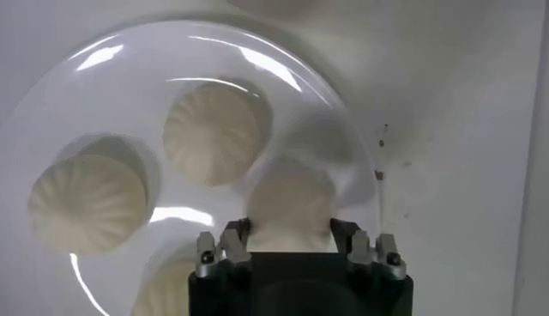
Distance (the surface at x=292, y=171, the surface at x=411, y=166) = 11.4 cm
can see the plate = yes
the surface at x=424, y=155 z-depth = 26.6 cm
